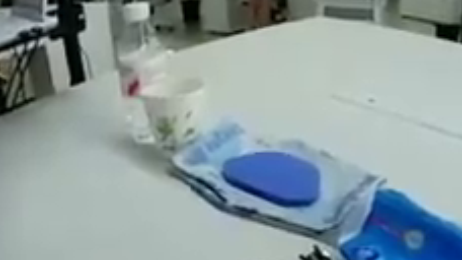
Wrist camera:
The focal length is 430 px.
### Which direction in the image, down or up, should the bottle be moved toward the cup?
down

### Is the cup too wide for the robot's fingers, which open to 30 millimeters?
yes

### To get the bottle to the horizontal middle of the wrist-camera image, which way does it need to be moved sideways?
right

